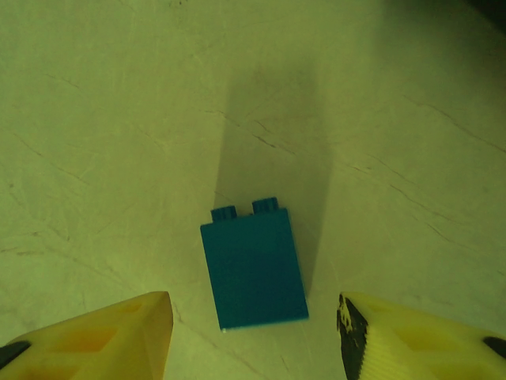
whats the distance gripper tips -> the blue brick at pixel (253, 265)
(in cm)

1.7 centimetres

